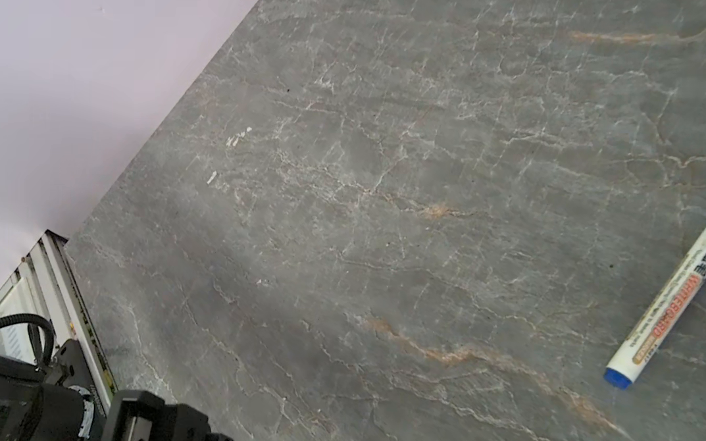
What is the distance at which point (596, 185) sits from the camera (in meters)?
0.349

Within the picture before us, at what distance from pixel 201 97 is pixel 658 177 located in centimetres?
49.5

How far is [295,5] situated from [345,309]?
1.296 ft

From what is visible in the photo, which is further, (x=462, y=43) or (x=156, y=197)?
(x=156, y=197)

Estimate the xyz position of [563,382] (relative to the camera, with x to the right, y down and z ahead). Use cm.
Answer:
(12.8, 9.6, 29.8)

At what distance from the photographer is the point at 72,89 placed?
0.552 meters

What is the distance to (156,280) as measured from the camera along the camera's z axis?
47.8cm

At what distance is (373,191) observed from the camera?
418 millimetres

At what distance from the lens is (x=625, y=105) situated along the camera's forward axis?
36.8 centimetres

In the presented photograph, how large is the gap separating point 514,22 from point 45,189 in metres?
0.609

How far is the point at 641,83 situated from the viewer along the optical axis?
37.1cm

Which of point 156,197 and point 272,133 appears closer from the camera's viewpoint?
point 272,133

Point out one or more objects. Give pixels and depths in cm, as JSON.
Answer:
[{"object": "blue-capped pen", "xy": [689, 281], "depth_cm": 29.0}]

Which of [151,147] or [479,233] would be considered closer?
[479,233]

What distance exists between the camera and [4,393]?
220 millimetres

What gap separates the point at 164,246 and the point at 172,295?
6.7 cm

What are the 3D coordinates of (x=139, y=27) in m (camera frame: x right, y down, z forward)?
(-0.288, -0.242, 0.579)

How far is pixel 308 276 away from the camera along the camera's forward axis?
40.3cm
